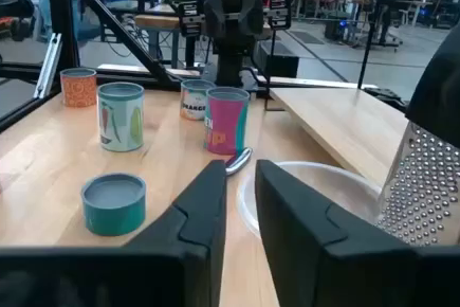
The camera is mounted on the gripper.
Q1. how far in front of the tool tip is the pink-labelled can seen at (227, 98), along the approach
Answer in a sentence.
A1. It's 400 mm.

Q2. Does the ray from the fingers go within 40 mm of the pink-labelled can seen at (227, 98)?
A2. No

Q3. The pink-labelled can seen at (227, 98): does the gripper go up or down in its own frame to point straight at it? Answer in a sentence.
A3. It's down.

